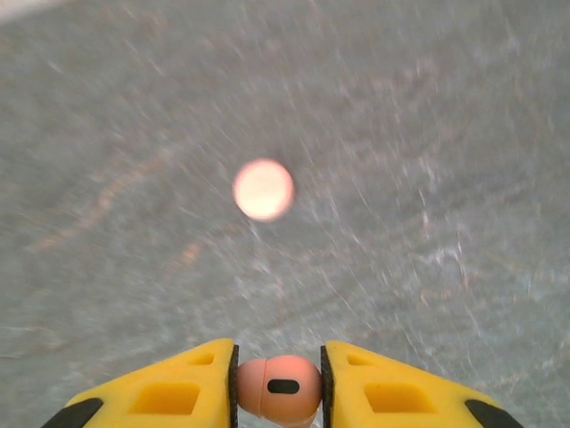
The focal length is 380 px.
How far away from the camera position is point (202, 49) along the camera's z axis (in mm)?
382

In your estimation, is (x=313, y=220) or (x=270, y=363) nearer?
(x=270, y=363)

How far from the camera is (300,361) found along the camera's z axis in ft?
0.295

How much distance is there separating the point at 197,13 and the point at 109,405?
1.370ft

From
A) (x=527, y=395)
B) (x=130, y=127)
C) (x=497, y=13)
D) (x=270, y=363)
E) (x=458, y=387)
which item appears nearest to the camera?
(x=458, y=387)

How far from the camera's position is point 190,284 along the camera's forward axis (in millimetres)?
321

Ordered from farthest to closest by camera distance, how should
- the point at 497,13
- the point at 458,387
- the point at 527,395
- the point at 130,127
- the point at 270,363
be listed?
the point at 130,127 → the point at 497,13 → the point at 527,395 → the point at 270,363 → the point at 458,387

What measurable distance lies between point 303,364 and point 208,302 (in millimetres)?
238

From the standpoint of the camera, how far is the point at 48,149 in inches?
15.94

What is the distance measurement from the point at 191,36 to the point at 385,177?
0.832 feet

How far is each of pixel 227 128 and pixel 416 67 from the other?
0.173 metres

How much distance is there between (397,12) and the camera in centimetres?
33.4

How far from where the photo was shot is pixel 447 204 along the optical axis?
282 millimetres

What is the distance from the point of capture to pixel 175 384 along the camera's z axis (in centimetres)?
7.0

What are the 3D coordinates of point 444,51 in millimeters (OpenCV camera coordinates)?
(133, -135, 313)

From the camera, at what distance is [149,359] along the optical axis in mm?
315

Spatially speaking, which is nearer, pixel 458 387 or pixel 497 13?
pixel 458 387

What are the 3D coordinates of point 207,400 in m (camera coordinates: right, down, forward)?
(-0.013, 0.032, 0.064)

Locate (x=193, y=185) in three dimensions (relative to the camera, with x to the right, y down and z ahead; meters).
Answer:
(-0.084, -0.026, 0.345)

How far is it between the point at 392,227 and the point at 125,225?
24.2 centimetres

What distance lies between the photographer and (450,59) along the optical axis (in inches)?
12.21

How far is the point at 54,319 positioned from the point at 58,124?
20.9cm

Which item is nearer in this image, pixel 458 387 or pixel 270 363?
pixel 458 387
